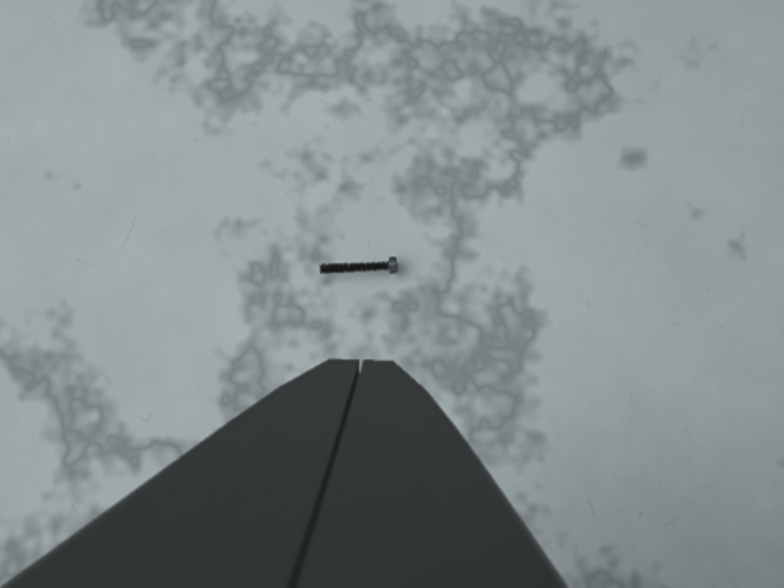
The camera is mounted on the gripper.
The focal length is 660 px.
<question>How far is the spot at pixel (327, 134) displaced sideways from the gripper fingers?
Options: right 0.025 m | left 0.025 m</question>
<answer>left 0.025 m</answer>
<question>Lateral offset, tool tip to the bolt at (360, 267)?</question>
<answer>Left 0.011 m</answer>
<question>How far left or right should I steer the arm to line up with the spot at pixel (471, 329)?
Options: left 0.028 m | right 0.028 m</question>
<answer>right 0.028 m</answer>
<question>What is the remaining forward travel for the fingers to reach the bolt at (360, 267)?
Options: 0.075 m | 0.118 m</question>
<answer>0.118 m</answer>
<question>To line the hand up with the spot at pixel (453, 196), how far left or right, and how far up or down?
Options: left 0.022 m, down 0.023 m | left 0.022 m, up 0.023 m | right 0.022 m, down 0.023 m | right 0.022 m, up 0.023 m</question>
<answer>right 0.022 m, up 0.023 m</answer>
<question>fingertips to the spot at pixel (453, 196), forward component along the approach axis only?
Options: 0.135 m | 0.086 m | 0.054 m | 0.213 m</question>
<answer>0.135 m</answer>
